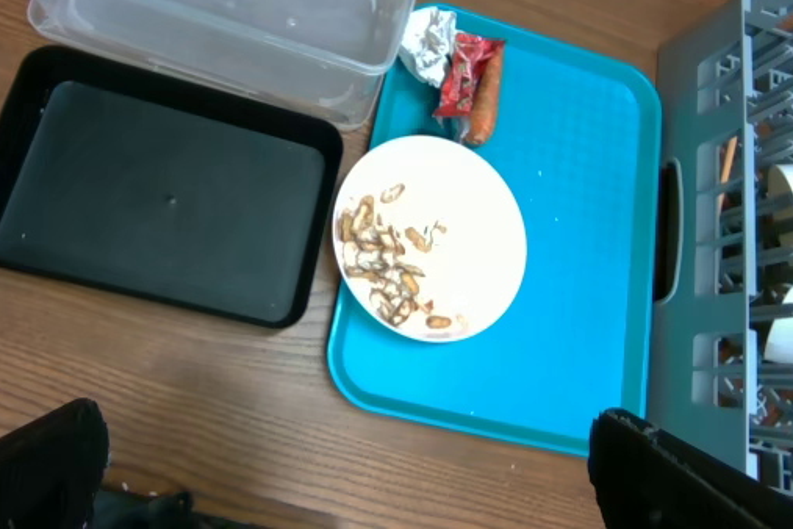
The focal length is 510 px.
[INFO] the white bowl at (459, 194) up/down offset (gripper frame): Down by 92 millimetres.
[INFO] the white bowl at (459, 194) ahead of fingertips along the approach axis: 380 millimetres.
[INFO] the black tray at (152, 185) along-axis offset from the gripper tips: 350 millimetres.
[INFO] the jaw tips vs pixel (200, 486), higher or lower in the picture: Higher.
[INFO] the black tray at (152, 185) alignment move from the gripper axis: Left by 172 millimetres, down by 72 millimetres.
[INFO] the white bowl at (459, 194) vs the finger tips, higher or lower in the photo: Higher.
